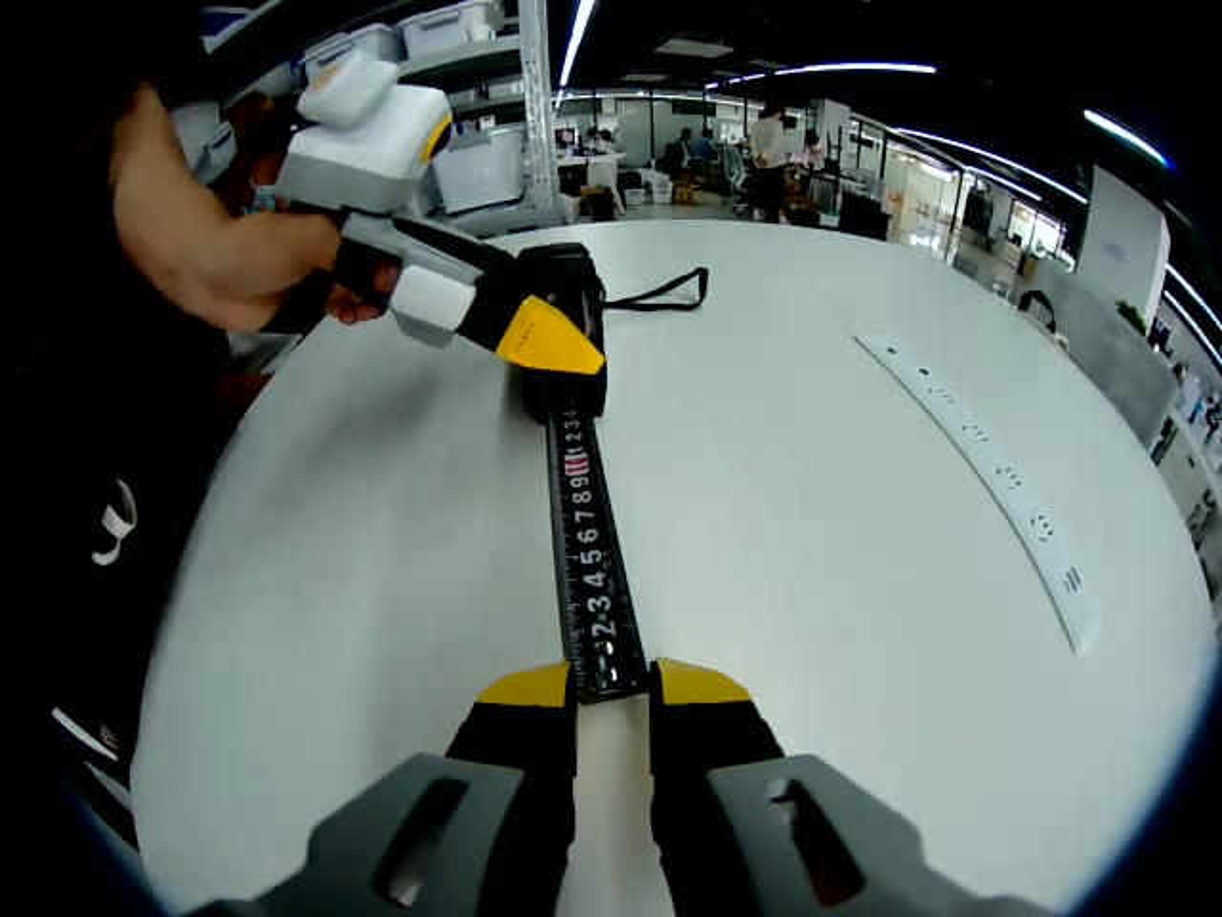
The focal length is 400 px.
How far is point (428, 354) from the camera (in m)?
0.288
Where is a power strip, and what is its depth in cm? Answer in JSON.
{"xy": [919, 383], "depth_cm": 24.3}
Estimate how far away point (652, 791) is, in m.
0.097
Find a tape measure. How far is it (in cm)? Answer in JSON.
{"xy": [604, 654], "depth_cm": 11.4}
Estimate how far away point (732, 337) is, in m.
0.281
